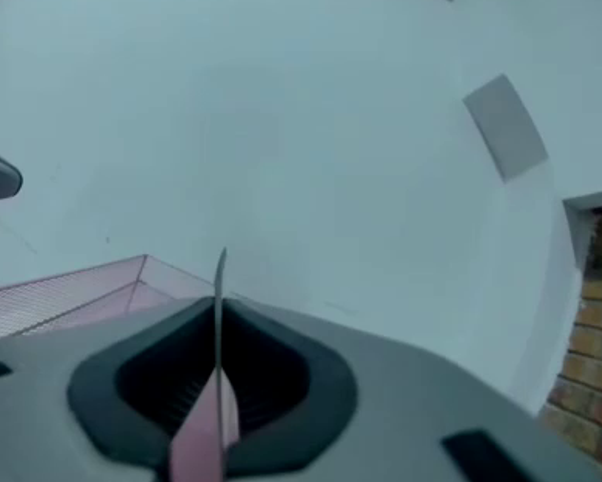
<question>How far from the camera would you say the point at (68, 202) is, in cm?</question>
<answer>That's 32.0 centimetres.</answer>
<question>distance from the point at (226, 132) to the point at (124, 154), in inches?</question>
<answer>It's about 8.4 inches.</answer>
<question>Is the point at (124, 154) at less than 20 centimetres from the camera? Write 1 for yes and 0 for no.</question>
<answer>0</answer>
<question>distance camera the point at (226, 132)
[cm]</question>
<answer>Maybe 38.7 centimetres.</answer>
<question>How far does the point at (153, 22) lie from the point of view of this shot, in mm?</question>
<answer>Roughly 317 millimetres from the viewpoint.</answer>
